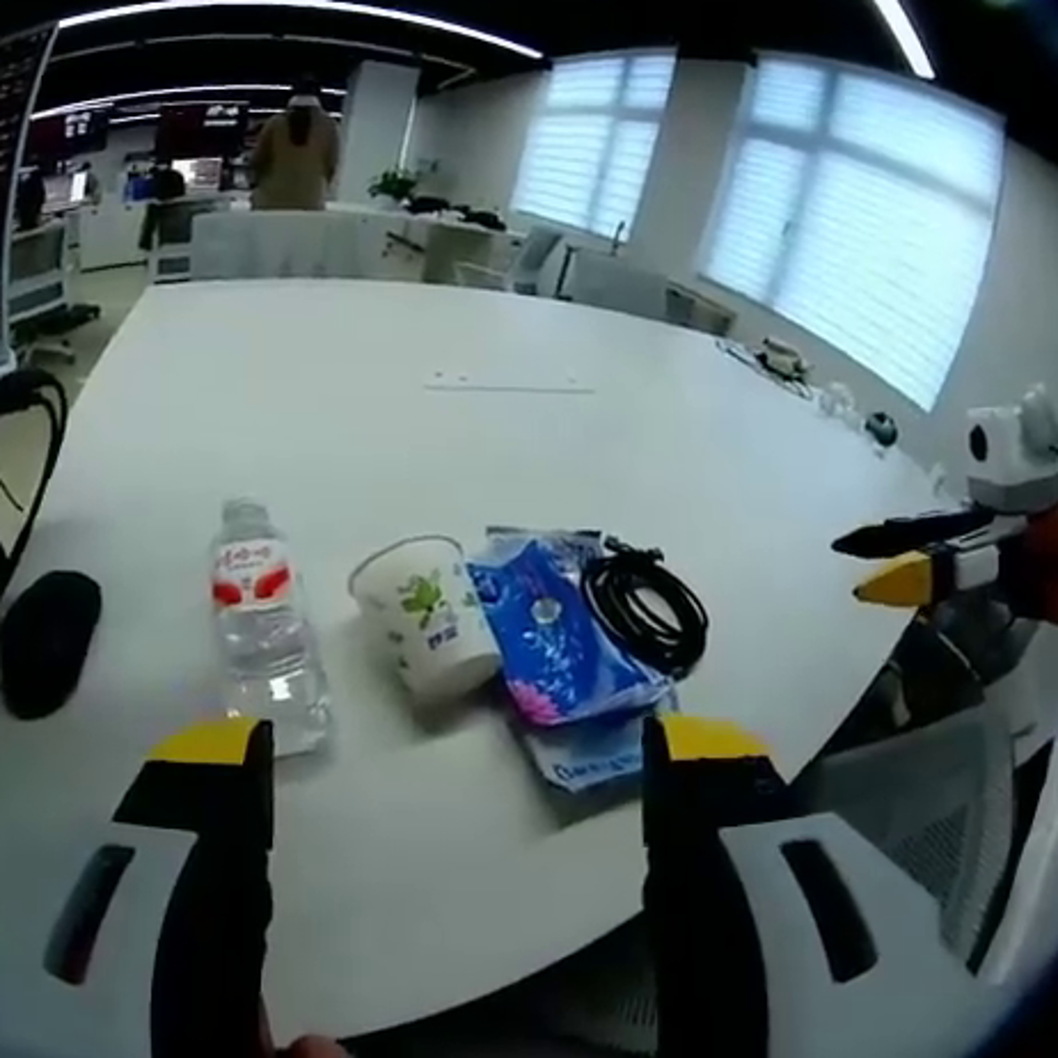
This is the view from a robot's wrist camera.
grip width for the paper cup ... 0.057 m
the paper cup length estimate ... 0.092 m
the paper cup depth value ... 0.244 m
